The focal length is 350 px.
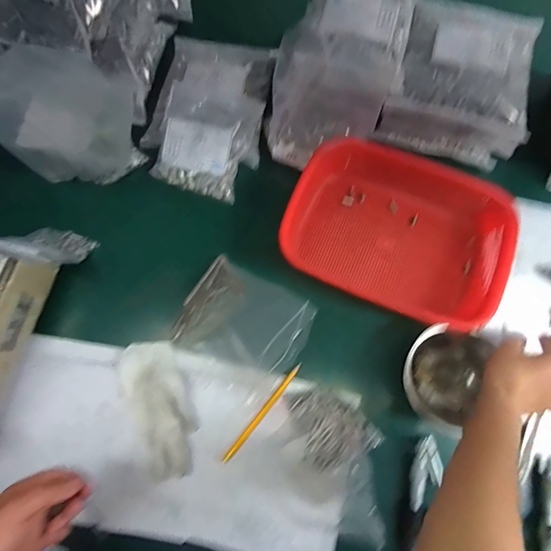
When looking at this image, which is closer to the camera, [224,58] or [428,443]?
[428,443]

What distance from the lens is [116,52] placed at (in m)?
0.505

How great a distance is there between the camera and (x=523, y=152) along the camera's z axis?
646 millimetres

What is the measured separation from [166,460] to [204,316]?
186 millimetres

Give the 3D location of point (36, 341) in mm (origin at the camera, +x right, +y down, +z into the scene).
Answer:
(-321, 89, 465)

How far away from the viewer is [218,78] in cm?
53.7

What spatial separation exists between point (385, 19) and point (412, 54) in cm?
6.8

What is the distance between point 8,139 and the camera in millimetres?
412

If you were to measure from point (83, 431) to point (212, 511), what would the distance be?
7.62 inches

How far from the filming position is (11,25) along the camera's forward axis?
482 millimetres

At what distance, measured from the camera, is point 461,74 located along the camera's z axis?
1.506ft

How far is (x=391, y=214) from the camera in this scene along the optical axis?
52.9 cm

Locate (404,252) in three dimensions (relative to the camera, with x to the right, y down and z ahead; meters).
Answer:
(0.192, -0.035, 0.517)

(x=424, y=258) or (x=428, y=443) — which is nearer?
(x=428, y=443)

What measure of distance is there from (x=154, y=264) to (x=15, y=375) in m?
0.235

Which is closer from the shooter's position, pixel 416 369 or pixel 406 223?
pixel 416 369

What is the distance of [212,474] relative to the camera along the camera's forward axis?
431 millimetres

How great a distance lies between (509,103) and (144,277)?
57.7 cm

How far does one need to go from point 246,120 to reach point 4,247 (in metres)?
0.361

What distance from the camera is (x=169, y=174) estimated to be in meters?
0.534

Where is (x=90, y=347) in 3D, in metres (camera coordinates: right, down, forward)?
(-0.257, 0.099, 0.480)
